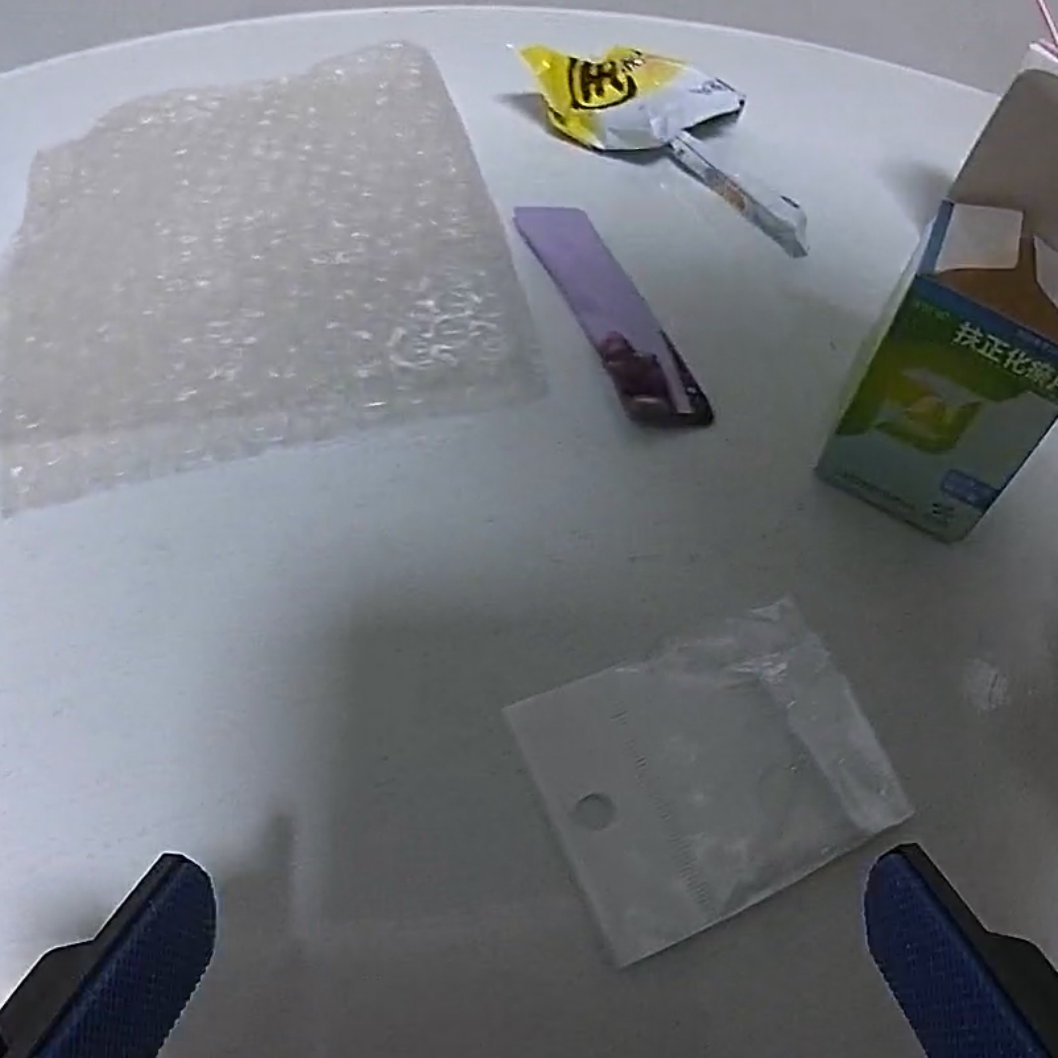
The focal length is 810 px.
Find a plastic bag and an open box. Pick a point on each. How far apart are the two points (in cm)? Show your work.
Plastic bag: pixel (707, 772), depth ≈ 17.3 cm
Open box: pixel (964, 371), depth ≈ 16.3 cm
Offset across the image ≈ 11.1 cm
Depth offset = 17.3 - 16.3 = 1.0 cm
Straight-line distance = √(offset across the image² + depth offset²) = √(11.1² + 1.0²) = 11.1 cm
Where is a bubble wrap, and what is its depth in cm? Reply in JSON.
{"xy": [253, 264], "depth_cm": 23.2}
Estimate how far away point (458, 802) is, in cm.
16.4
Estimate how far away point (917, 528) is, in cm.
21.2
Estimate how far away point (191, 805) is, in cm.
15.7
